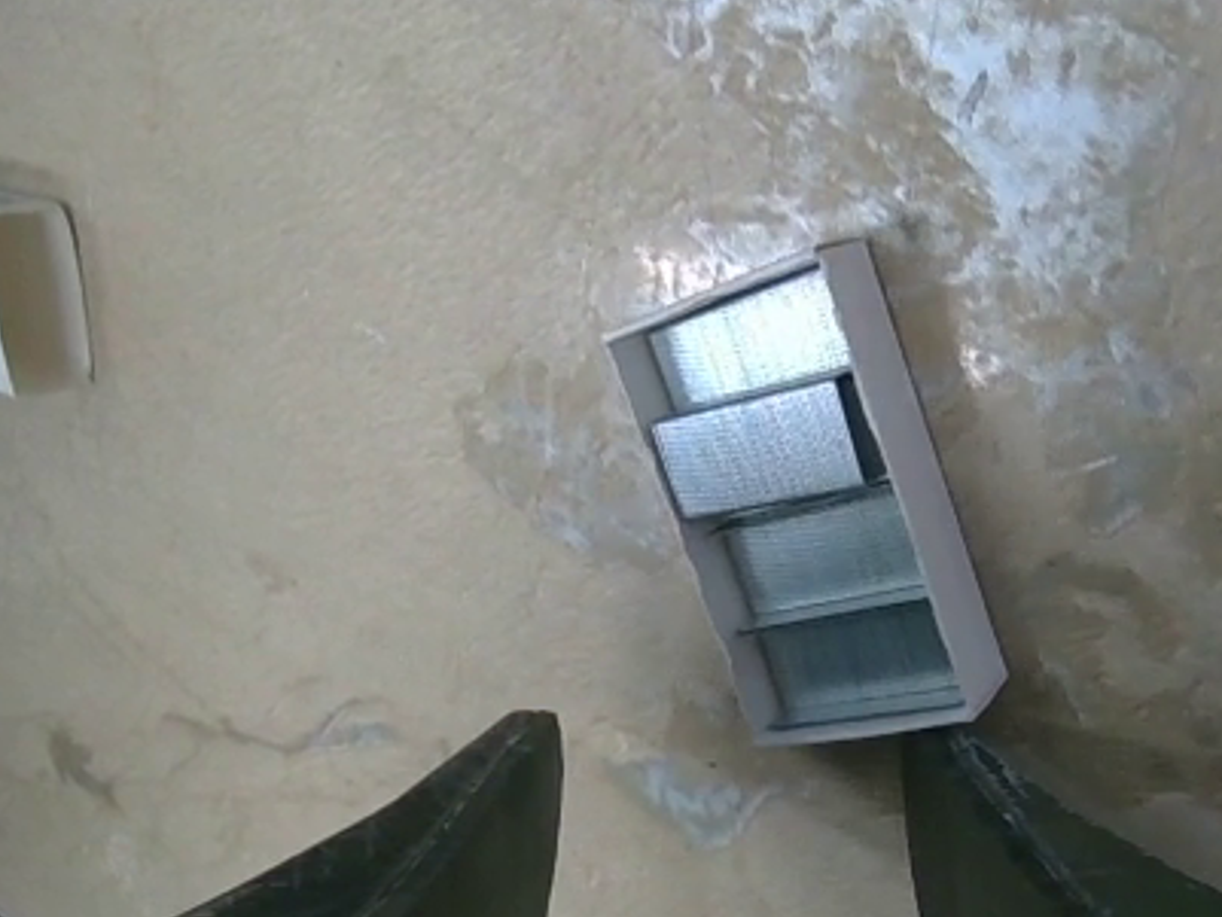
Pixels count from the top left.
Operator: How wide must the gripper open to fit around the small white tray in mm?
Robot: Around 31 millimetres.
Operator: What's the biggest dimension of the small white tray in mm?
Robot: Around 54 millimetres.
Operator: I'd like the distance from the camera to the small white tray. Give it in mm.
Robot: Around 134 millimetres.
